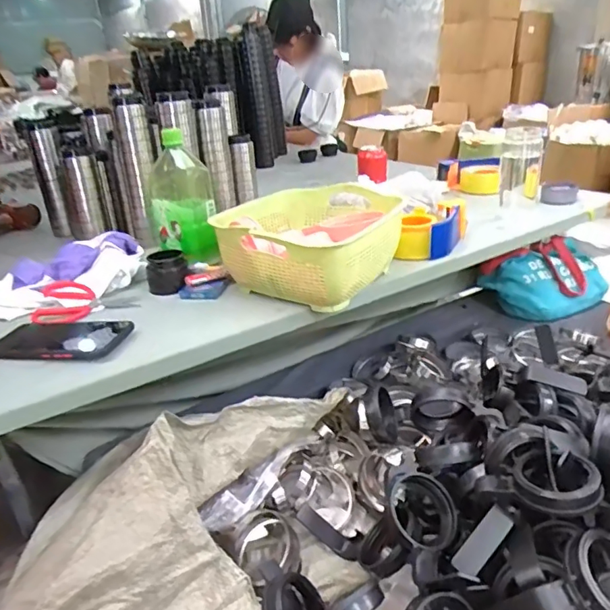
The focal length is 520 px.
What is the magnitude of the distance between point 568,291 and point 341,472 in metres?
0.61

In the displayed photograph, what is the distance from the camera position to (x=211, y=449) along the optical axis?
56.6cm

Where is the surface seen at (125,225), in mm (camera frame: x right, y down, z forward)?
(-368, -164, 1063)

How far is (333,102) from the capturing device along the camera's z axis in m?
2.04

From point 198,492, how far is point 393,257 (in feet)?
1.39

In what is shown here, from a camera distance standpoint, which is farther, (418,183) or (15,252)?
(15,252)

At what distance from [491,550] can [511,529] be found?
0.087 feet

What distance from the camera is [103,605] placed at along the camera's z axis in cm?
44.6

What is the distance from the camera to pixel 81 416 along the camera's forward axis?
0.71m

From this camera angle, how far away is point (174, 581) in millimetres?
475

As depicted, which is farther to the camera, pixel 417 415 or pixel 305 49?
pixel 305 49

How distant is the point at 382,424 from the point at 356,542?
5.44 inches

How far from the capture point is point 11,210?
3.932ft

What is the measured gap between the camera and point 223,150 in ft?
3.29

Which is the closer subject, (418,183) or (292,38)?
(418,183)

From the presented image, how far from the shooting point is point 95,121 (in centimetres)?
100.3

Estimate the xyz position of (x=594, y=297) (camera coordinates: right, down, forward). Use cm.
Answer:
(54.9, -1.5, 98.0)

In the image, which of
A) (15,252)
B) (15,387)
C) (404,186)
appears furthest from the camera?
(15,252)

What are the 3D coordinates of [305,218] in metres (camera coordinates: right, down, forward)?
(0.001, -0.143, 0.855)

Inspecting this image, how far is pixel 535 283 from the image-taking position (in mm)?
959

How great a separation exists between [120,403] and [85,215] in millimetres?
434

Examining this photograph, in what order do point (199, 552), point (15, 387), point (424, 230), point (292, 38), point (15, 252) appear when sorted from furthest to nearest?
1. point (292, 38)
2. point (15, 252)
3. point (424, 230)
4. point (15, 387)
5. point (199, 552)

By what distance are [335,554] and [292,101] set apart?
6.653 ft
